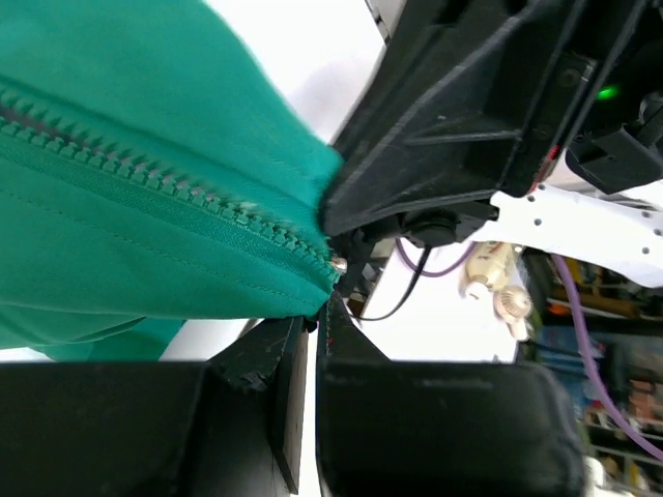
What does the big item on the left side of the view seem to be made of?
It seems to be made of soft woven or knit fabric.
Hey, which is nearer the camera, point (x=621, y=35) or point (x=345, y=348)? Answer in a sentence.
Looking at point (x=621, y=35) and point (x=345, y=348), the camera sits closer to point (x=345, y=348).
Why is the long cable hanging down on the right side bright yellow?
The cable hanging on the right is actually purple, not yellow.
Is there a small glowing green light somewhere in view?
Yes, there is.
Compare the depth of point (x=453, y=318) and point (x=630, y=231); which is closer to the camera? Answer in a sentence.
Comparing point (x=453, y=318) with point (x=630, y=231), the nearer to the camera is point (x=630, y=231).
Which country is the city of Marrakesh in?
Morocco
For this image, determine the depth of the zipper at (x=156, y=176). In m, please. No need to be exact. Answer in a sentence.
The zipper at (x=156, y=176) lies at roughly 0.11 meters from the camera.
